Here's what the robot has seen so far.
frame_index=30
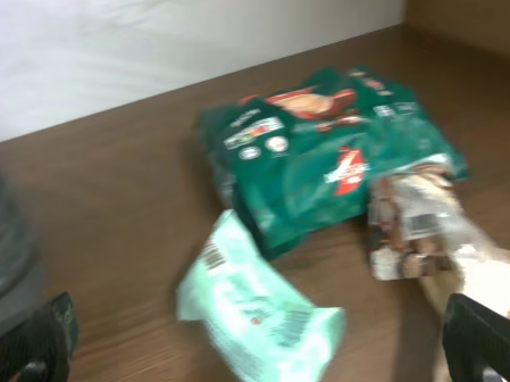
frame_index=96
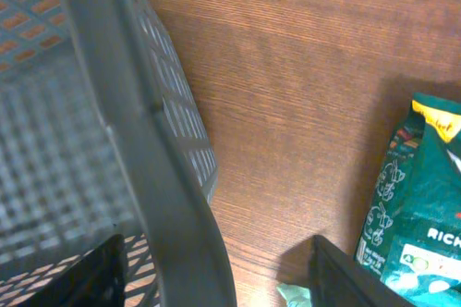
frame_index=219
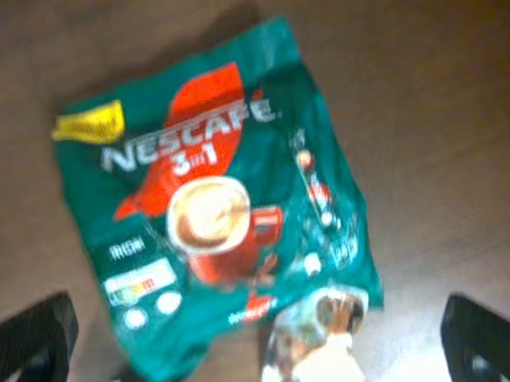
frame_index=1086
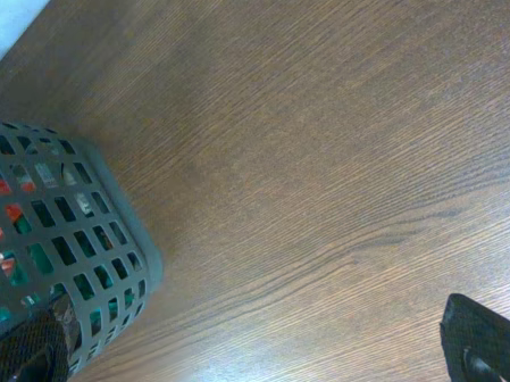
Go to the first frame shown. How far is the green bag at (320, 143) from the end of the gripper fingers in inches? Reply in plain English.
The gap is 9.0 inches.

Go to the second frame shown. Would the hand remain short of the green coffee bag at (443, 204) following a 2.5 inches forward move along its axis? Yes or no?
yes

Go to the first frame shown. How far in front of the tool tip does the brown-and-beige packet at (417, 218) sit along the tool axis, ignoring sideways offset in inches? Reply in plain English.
About 6.4 inches.

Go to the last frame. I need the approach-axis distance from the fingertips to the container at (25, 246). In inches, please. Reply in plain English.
Close to 6.4 inches.

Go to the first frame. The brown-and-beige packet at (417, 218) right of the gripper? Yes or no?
yes

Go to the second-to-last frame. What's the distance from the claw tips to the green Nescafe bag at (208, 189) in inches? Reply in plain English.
roughly 6.2 inches

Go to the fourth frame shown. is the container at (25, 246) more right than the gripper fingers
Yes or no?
no

